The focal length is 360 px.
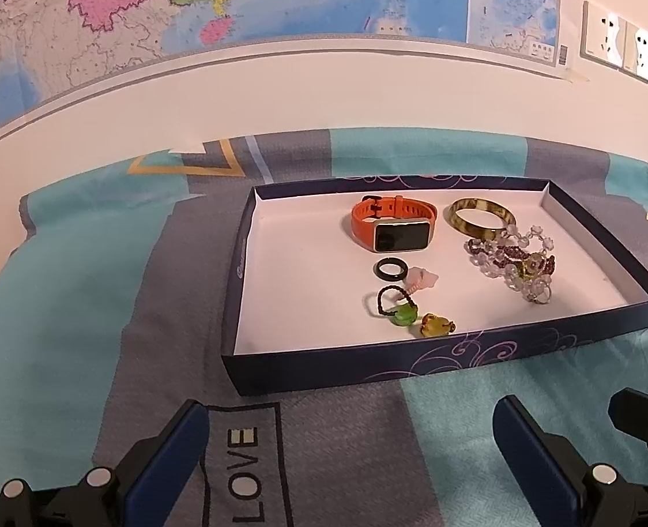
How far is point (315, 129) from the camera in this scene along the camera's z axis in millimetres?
393

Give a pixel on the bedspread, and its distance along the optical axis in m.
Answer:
(347, 506), 0.123 m

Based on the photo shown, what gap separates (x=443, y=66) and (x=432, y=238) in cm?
23.3

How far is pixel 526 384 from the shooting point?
16.5 cm

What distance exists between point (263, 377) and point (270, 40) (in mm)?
343

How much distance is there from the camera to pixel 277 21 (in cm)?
31.6

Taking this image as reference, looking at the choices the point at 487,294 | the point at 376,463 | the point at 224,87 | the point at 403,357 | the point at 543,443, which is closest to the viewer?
the point at 543,443

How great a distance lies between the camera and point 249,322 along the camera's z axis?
0.211m

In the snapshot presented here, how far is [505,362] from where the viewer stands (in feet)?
0.582

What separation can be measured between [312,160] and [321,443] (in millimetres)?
315

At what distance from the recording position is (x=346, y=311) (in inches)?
8.50

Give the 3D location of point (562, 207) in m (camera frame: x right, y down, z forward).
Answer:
(0.236, -0.062, 0.295)

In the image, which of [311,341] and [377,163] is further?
[377,163]

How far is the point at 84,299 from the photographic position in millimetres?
241

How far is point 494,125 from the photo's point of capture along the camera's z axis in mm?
395

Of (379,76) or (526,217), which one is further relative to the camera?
(379,76)

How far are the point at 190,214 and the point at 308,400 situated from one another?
23.3 centimetres

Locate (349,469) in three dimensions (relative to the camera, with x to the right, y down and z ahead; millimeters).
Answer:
(10, 91, 137)
